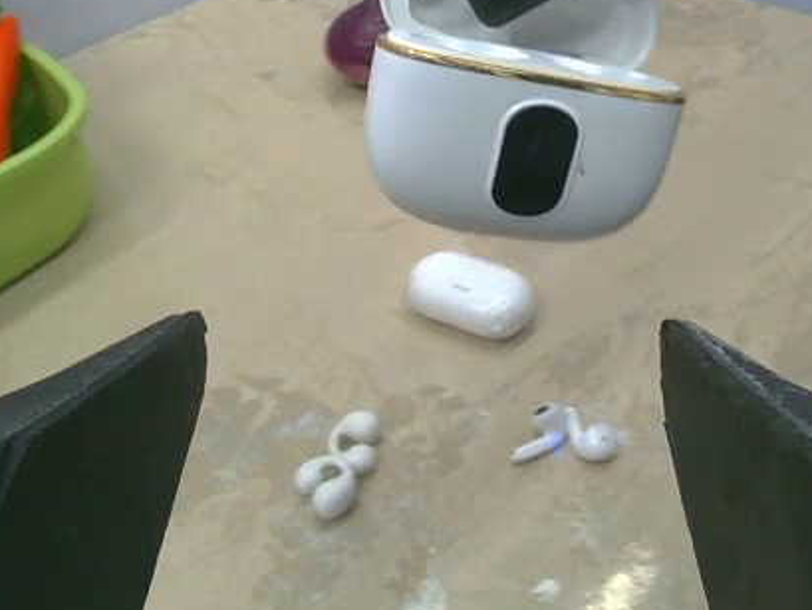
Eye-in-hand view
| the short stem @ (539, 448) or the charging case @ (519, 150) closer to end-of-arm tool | The charging case |
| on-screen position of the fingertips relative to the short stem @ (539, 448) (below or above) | Above |
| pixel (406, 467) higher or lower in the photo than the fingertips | Lower |
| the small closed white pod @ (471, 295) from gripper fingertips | 23 cm |
